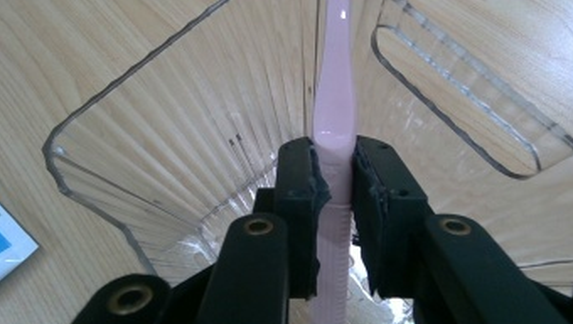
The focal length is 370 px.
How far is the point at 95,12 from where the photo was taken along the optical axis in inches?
9.50

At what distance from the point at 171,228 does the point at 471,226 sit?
0.503 feet

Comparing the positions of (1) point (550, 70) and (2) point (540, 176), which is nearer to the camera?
(2) point (540, 176)

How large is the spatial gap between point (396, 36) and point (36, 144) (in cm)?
22.0

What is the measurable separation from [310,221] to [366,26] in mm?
183

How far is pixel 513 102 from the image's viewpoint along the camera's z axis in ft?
0.66

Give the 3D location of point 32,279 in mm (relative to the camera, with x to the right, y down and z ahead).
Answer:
(-123, 57, 185)

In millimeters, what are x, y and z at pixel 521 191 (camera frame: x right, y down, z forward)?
(121, 15, 183)

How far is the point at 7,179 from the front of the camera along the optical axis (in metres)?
0.20

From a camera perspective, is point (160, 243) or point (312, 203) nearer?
point (312, 203)

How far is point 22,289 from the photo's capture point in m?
0.18

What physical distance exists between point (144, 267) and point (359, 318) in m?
0.10

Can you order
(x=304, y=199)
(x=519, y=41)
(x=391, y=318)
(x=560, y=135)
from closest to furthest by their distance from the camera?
(x=304, y=199) < (x=391, y=318) < (x=560, y=135) < (x=519, y=41)

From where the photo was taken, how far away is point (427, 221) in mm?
71

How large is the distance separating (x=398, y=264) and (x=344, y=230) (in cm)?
2.0

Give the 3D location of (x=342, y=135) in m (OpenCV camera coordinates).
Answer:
(0.014, -0.007, 0.092)

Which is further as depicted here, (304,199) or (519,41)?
(519,41)

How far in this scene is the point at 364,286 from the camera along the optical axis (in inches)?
6.79

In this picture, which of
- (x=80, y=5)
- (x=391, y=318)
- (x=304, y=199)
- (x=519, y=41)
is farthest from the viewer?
(x=80, y=5)

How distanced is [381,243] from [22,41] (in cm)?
26.6

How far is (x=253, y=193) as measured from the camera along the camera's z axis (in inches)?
7.51

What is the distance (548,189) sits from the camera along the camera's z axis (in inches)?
7.19

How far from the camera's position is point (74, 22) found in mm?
240
